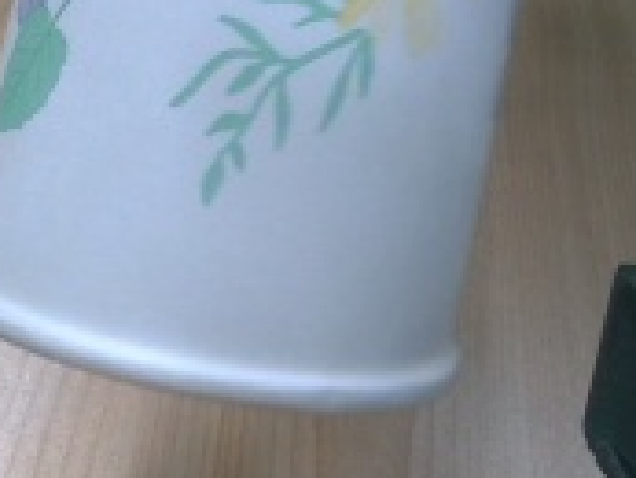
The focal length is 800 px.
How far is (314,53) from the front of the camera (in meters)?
0.09

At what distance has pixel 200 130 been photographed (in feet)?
0.28

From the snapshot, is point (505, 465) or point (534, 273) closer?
point (505, 465)

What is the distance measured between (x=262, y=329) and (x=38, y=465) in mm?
97

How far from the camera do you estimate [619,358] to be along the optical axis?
0.312 feet

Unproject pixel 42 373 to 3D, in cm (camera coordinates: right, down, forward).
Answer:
(-6.3, 3.1, 17.4)

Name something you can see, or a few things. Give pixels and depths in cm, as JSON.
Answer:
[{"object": "white paper cup", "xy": [255, 145], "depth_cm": 8.5}]

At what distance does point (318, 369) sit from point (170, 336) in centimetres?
1.7

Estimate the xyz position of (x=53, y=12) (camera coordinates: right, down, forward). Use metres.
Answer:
(-0.030, -0.025, 0.088)

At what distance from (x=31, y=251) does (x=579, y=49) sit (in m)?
0.24

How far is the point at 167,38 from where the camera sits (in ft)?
0.28

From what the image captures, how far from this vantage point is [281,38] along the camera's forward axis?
85 millimetres

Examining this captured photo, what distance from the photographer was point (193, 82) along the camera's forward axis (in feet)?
0.28

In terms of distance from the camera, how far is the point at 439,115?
0.304ft

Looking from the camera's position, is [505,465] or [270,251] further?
[505,465]

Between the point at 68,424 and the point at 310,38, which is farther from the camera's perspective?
the point at 68,424

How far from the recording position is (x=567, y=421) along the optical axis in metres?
0.19

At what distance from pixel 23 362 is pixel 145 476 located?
4.0cm
